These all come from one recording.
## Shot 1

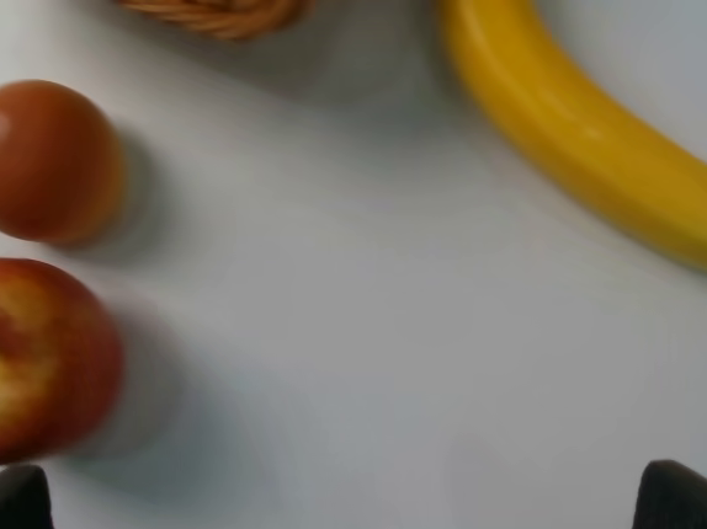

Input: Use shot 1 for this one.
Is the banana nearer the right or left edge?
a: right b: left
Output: a
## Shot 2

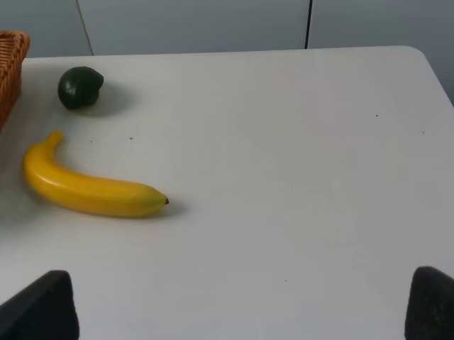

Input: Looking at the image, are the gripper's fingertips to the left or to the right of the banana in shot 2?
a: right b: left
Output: a
